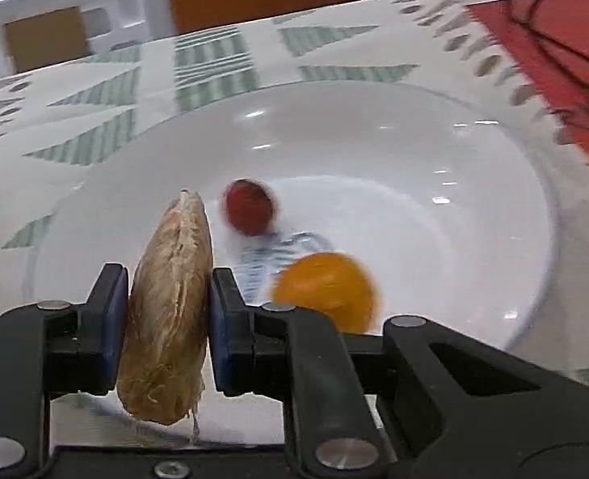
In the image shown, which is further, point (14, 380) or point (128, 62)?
point (128, 62)

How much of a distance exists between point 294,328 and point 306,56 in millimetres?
349

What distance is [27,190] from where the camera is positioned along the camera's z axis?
33.6cm

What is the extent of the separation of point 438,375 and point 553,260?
0.134 m

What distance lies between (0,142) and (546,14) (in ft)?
1.430

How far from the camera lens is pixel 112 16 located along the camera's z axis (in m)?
1.606

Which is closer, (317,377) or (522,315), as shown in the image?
(317,377)

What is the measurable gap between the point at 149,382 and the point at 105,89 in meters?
0.370

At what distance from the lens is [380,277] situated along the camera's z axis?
24.9cm

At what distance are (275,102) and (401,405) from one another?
0.244 m

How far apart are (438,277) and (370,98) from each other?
10.5 centimetres

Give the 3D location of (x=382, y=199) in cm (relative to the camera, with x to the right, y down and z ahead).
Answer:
(4.1, -1.8, 28.2)

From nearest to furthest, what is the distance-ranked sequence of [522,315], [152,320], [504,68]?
[152,320], [522,315], [504,68]

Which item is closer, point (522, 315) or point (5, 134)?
point (522, 315)

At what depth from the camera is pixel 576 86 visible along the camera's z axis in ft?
1.150

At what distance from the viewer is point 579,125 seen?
32.2 cm

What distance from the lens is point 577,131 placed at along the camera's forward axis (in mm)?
318

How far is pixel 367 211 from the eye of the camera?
0.918 feet

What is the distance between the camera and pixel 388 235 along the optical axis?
0.266 metres

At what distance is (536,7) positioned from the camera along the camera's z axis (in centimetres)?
44.7

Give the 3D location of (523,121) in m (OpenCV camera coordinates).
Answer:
(0.121, -0.056, 0.295)

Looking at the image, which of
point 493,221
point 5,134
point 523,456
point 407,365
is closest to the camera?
point 523,456

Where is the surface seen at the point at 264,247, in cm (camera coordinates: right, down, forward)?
(-1.3, 0.3, 27.4)
